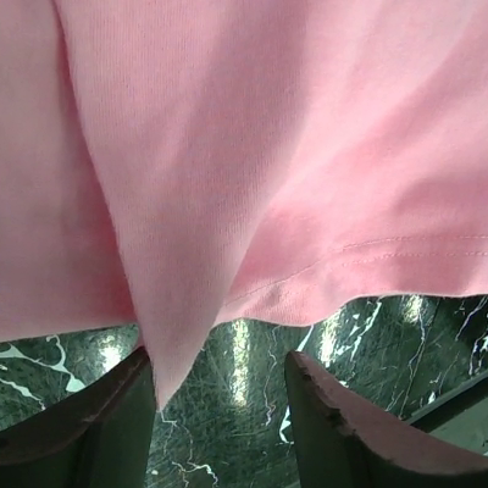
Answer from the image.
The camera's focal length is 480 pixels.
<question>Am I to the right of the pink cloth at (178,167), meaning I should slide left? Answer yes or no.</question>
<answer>yes</answer>
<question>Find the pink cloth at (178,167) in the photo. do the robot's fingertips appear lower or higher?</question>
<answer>lower</answer>
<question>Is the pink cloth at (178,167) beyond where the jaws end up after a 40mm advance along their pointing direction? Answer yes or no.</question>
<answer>no</answer>
